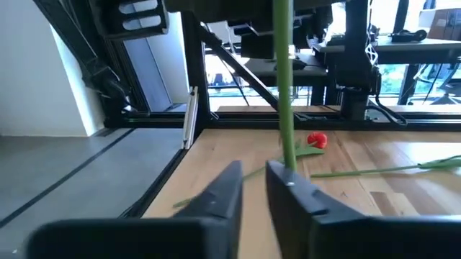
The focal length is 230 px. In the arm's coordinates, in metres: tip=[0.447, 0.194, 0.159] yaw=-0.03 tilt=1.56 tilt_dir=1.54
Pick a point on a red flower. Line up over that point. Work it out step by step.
Red flower: pixel (318, 137)
Going straight down, the gripper lands: below the picture
Error right in the picture ≈ 0.138 m
Error up in the picture ≈ 0.322 m
Picture right, in the arm's axes = (cos(yaw), sin(yaw)) = (cos(-0.03), sin(-0.03)) = (1.000, -0.030)
Picture up, in the arm's axes = (-sin(yaw), cos(yaw)) = (0.030, 1.000)
Move = error right × picture right + error up × picture up = 0.138 × (1.000, -0.030) + 0.322 × (0.030, 1.000) = (0.148, 0.318) m
Target = tip + move = (0.447, 0.194) + (0.148, 0.318) = (0.595, 0.512) m
Length of the move = √(0.148² + 0.318²) = 0.351 m
Lined up to begin with (within 0.02 m)? 0.351 ≥ 0.02, so no
